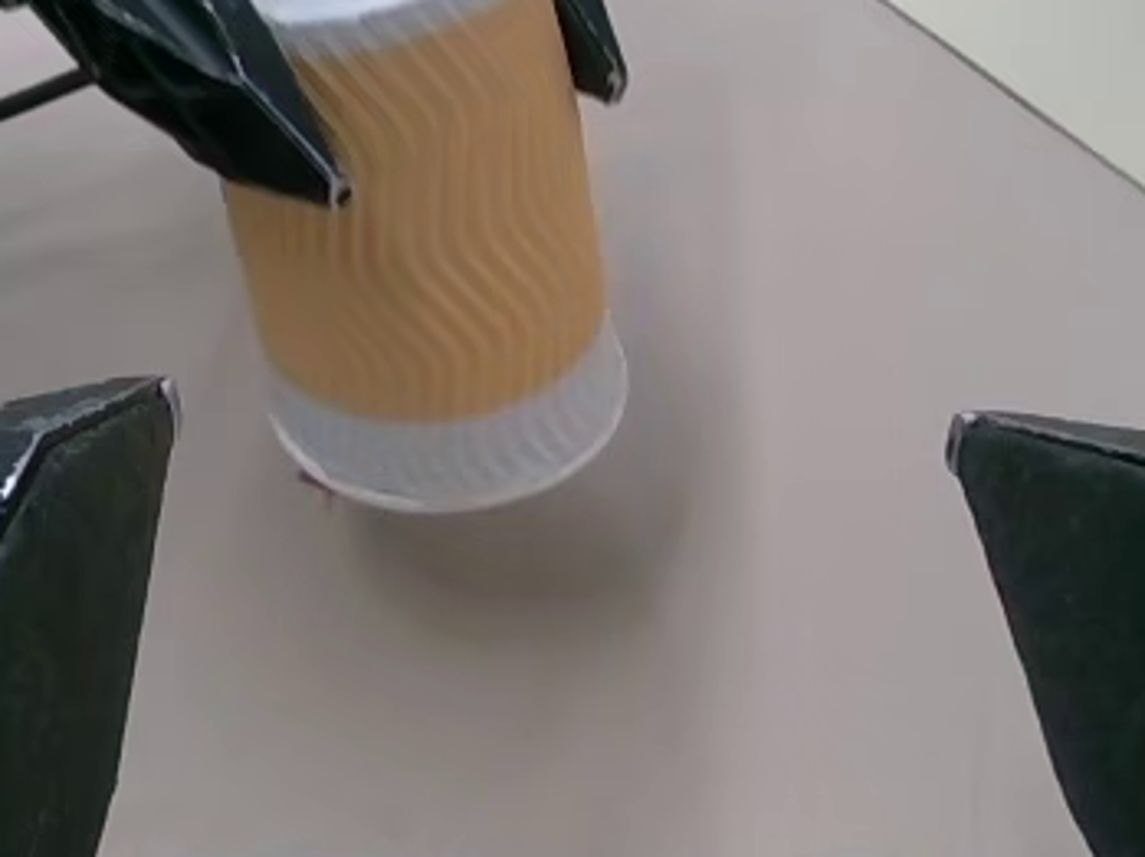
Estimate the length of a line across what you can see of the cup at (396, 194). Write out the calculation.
Real span: about 6.0 cm
Opposite edges: (234, 225), (586, 160)
Span in pixels = sqrt((586 - 234)^2 + (225 - 160)^2) = 358 px
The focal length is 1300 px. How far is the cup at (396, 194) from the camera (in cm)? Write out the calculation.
Distance from the camera = focal length * real span / span in pixels = 1300 * 6.0 / 358 = 21.8 cm
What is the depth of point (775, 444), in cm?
27.4
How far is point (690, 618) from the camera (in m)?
0.246
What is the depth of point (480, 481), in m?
0.226
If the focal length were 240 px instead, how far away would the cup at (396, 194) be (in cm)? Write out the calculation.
Distance from the camera = focal length * real span / span in pixels = 240 * 6.0 / 358 = 4.0 cm
